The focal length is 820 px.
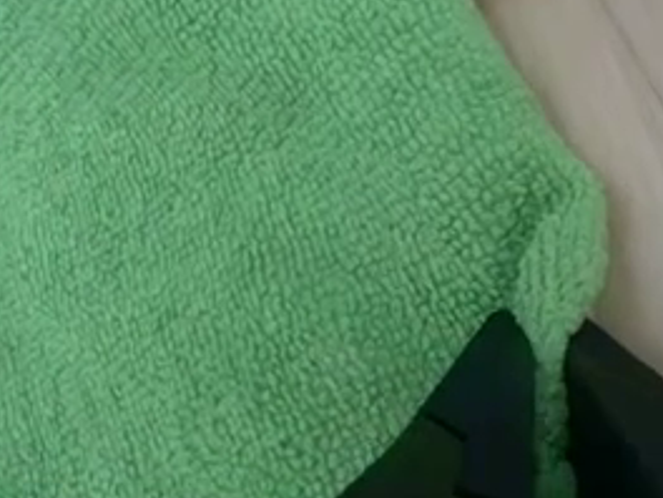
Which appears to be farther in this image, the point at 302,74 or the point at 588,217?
the point at 302,74

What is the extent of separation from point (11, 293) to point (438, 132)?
0.09 m

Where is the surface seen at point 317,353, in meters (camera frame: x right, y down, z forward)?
(-0.002, 0.016, 0.125)

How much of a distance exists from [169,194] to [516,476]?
0.09 metres

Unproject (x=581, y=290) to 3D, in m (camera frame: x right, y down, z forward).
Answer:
(0.032, 0.005, 0.101)

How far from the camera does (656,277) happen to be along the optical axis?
106 millimetres

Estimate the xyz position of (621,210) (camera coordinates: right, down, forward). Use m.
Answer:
(0.041, -0.005, 0.110)

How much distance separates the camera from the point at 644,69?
0.11 meters

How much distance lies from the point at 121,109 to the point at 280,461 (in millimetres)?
67

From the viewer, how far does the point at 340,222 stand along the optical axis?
125mm

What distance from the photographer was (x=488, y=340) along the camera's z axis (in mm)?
94

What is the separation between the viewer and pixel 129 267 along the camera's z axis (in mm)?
144

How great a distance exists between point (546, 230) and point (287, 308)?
0.140 feet

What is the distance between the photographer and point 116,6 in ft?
0.49

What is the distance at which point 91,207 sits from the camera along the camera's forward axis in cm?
14.9

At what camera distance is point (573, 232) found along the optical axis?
0.10 meters

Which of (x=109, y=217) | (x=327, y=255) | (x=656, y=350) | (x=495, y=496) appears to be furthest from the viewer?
(x=109, y=217)

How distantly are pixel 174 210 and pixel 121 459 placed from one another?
0.135 ft

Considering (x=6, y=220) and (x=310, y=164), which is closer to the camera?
(x=310, y=164)

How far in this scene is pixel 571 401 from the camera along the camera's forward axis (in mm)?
82

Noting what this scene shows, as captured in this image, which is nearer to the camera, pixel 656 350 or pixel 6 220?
pixel 656 350

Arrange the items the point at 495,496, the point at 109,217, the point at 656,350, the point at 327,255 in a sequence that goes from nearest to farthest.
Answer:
the point at 495,496
the point at 656,350
the point at 327,255
the point at 109,217

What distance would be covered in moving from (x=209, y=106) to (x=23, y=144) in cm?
4.0
